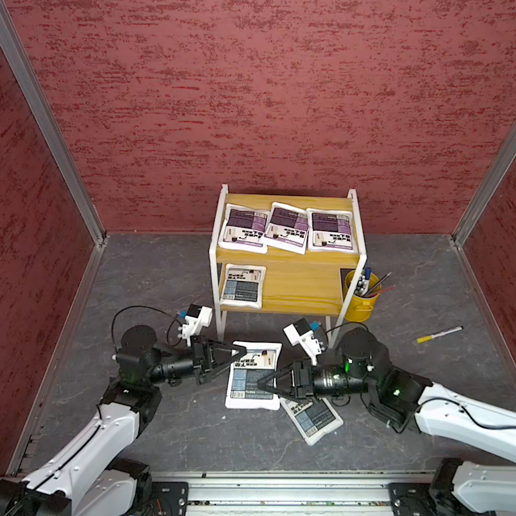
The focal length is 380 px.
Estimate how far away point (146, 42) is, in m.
0.819
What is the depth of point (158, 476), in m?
0.813
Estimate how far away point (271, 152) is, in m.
1.032
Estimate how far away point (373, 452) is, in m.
0.826
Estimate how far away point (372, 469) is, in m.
0.804
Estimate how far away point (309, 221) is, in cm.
77.7
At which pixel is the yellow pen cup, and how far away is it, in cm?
(367, 286), 98.7 cm
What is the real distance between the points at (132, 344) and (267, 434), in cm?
39.8
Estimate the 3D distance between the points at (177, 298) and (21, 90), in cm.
62.4
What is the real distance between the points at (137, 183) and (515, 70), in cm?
100.8
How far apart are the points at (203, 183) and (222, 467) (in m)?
0.747
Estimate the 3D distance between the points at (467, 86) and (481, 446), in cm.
80.2
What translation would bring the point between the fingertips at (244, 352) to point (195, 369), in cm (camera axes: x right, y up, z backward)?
-8.0, -1.2, 7.3
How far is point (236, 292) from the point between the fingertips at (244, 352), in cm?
18.5
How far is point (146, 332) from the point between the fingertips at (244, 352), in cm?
19.2
